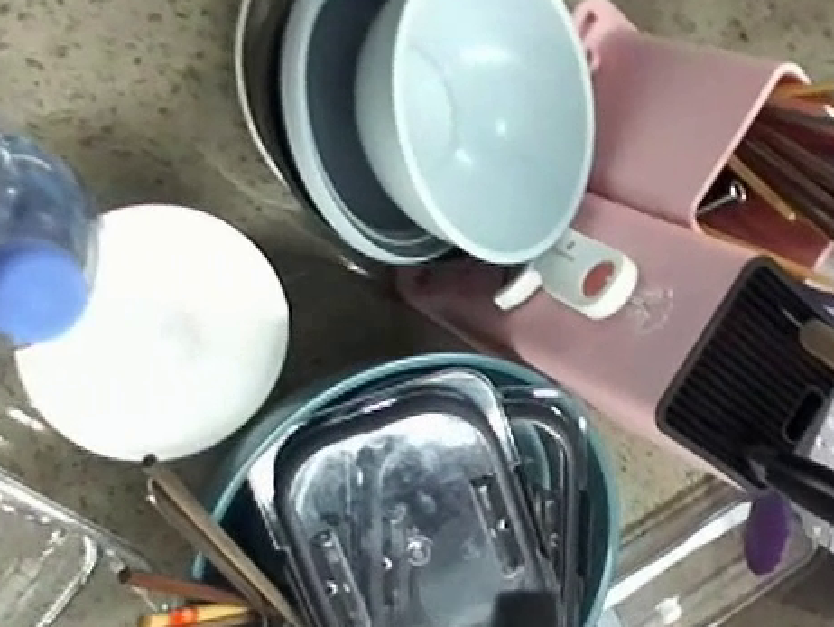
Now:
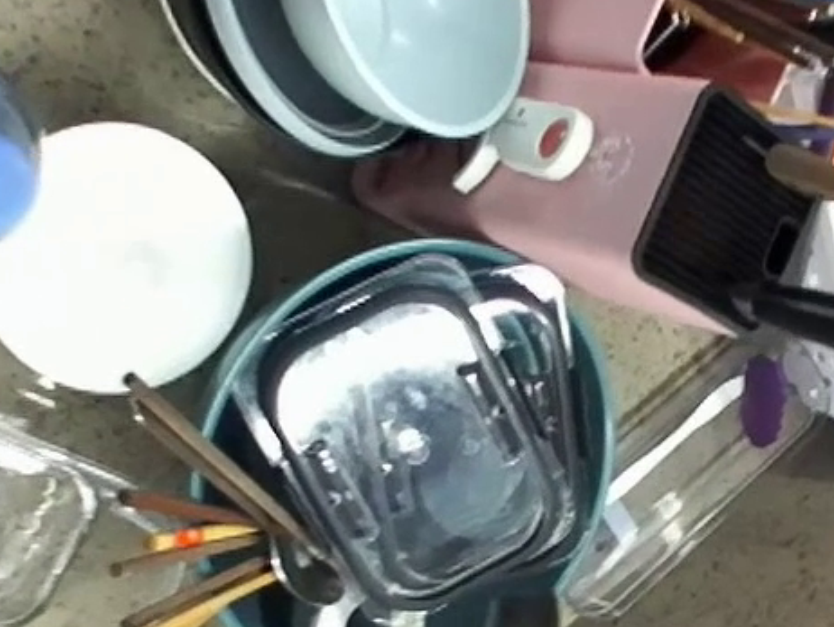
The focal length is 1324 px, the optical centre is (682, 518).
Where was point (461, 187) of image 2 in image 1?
[501, 303]
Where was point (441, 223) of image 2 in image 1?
[477, 329]
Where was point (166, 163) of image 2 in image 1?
[218, 249]
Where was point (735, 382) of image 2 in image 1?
[741, 507]
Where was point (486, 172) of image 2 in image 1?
[527, 295]
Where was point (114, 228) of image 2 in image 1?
[159, 300]
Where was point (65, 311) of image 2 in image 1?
[98, 382]
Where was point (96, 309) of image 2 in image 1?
[127, 382]
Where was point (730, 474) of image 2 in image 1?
[725, 593]
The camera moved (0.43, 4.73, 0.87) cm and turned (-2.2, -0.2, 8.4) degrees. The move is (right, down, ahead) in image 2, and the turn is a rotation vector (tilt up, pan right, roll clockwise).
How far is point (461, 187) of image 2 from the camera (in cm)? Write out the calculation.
In image 1: (501, 303)
Lens distortion: small
Without the rotation = (501, 303) rotated by (2.2, 0.2, -8.4) degrees = (471, 279)
Shift in y = 279 - 187 = 92 px
Pixels from centre = 279 - 518 = -239 px
Depth = (focal length * move down - pixels from centre * move ahead) / shift = (1324 * 4.73 - (-239) * 0.87) / 92 = (6262.52 - (-207.93)) / 92 = 6470.45 / 92 = 70.3 cm
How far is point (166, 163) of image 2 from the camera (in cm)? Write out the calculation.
In image 1: (218, 249)
Lens distortion: small
Without the rotation = (218, 249) rotated by (2.2, 0.2, -8.4) degrees = (181, 267)
Shift in y = 267 - 163 = 104 px
Pixels from centre = 267 - 518 = -251 px
Depth = (focal length * move down - pixels from centre * move ahead) / shift = (1324 * 4.73 - (-251) * 0.87) / 104 = (6262.52 - (-218.37)) / 104 = 6480.89 / 104 = 62.3 cm
